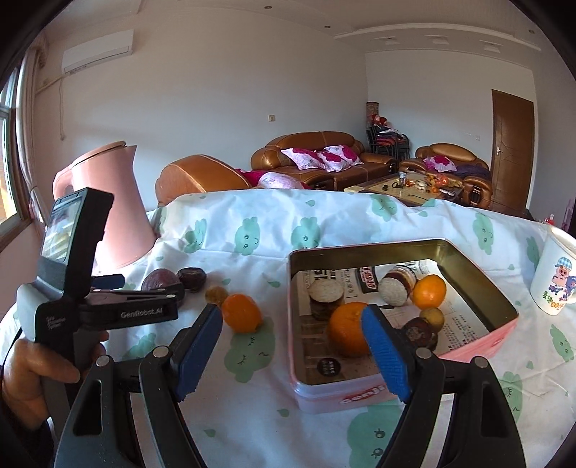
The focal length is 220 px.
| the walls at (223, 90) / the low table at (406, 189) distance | 2.2m |
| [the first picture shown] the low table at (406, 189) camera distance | 1.6m |
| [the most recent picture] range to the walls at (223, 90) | 2.0m |
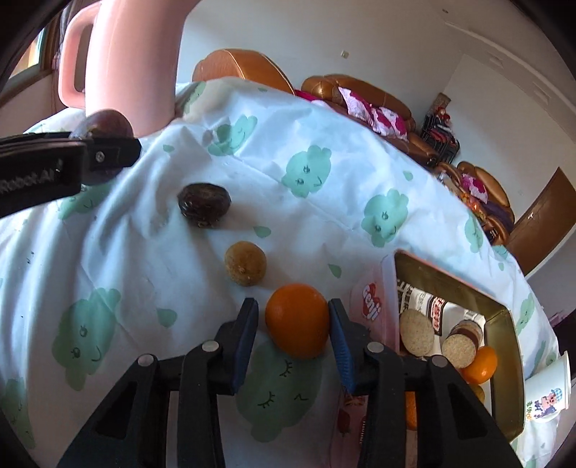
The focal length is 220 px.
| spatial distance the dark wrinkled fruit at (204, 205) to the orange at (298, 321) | 0.1m |
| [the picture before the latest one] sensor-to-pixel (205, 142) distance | 2.1m |
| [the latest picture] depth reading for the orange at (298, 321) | 0.1m |
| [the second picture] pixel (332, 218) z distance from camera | 0.2m |
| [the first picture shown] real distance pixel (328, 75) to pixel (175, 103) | 2.5m |
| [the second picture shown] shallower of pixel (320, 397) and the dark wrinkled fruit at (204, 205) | pixel (320, 397) |
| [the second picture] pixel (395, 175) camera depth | 0.2m |
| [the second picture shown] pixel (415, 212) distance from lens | 0.2m |
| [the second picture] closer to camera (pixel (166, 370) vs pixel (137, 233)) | pixel (166, 370) |
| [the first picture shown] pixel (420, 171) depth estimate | 2.8m |
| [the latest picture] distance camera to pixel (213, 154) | 0.2m |
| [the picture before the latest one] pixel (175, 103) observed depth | 1.7m |
